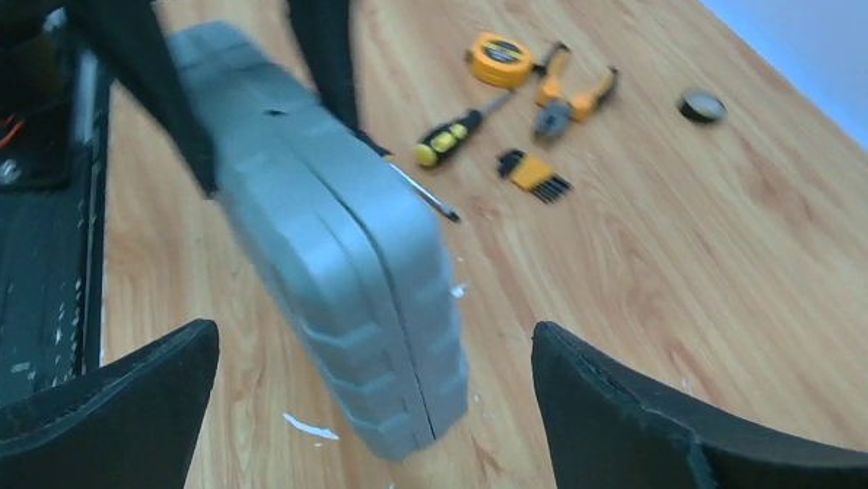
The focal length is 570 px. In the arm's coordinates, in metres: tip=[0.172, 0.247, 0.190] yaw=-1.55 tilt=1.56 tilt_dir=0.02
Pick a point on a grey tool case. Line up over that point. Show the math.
Grey tool case: at (337, 235)
Where the gripper would land: (362, 376)
Offset right in the picture ≈ -0.012 m
Offset up in the picture ≈ 0.020 m
Picture right, in the arm's axes = (cos(yaw), sin(yaw)) = (cos(-1.55), sin(-1.55)) = (0.021, -1.000)
Picture up, in the arm's axes = (-sin(yaw), cos(yaw)) = (1.000, 0.021)
Move = offset right * picture right + offset up * picture up = -0.012 * (0.021, -1.000) + 0.020 * (1.000, 0.021) = (0.020, 0.012) m
Goal = tip + move = (0.172, 0.247) + (0.020, 0.012) = (0.192, 0.259) m
Length of the move = sqrt(0.020^2 + 0.012^2) = 0.023 m
Lined up to begin with (within 0.02 m)? 0.023 >= 0.02, so no
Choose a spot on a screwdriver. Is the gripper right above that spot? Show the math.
Screwdriver: at (438, 146)
Where the gripper would land: (362, 376)
Offset right in the picture ≈ 0.063 m
Offset up in the picture ≈ 0.275 m
Picture right, in the arm's axes = (cos(yaw), sin(yaw)) = (cos(-1.55), sin(-1.55)) = (0.021, -1.000)
Picture up, in the arm's axes = (-sin(yaw), cos(yaw)) = (1.000, 0.021)
Move = offset right * picture right + offset up * picture up = 0.063 * (0.021, -1.000) + 0.275 * (1.000, 0.021) = (0.276, -0.057) m
Goal = tip + move = (0.172, 0.247) + (0.276, -0.057) = (0.448, 0.190) m
Length of the move = sqrt(0.276^2 + (-0.057)^2) = 0.282 m
Lined up (within 0.02 m)? 0.282 >= 0.02, so no
